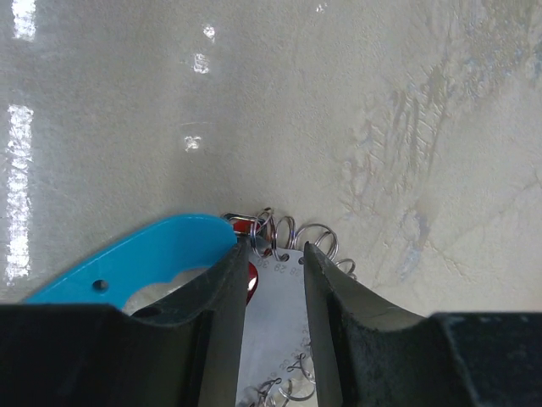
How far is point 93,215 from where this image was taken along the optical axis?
138mm

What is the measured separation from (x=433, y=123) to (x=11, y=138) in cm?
20.2

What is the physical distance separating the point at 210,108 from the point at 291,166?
4.7 cm

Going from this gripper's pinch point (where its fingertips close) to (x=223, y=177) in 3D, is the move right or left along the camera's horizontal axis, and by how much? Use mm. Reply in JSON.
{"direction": "left", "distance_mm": 24}

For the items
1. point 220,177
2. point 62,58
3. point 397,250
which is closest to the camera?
point 62,58

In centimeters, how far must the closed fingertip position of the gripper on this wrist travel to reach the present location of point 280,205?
2.7

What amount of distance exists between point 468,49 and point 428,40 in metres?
0.031

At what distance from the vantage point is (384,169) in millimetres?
186

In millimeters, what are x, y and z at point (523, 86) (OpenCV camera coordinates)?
(158, -78, 211)

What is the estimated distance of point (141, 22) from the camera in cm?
12.8

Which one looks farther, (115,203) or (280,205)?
(280,205)

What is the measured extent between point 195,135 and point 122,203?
0.043 m

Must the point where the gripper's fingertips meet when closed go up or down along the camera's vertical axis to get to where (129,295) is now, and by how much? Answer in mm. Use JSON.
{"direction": "down", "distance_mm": 20}

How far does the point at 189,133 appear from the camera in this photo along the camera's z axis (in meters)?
0.144

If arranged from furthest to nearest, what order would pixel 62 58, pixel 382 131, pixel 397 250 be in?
pixel 397 250 → pixel 382 131 → pixel 62 58

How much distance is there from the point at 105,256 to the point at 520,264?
0.283 m

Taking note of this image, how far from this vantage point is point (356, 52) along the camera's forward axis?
0.538 feet

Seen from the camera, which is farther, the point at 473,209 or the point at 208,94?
the point at 473,209

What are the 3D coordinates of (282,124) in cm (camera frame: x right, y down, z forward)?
(0.2, -4.0, 15.8)

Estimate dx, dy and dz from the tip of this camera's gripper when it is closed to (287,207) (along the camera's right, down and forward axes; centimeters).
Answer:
(0.6, -1.9, 2.0)

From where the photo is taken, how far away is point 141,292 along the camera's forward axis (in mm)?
151

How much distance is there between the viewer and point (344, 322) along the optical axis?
0.221ft

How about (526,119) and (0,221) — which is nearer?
(0,221)

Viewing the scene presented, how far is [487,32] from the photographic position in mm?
191

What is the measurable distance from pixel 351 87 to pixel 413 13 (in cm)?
5.2

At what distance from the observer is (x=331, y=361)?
0.238 feet

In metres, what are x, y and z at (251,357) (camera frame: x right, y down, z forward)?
(-0.014, 0.081, 0.182)
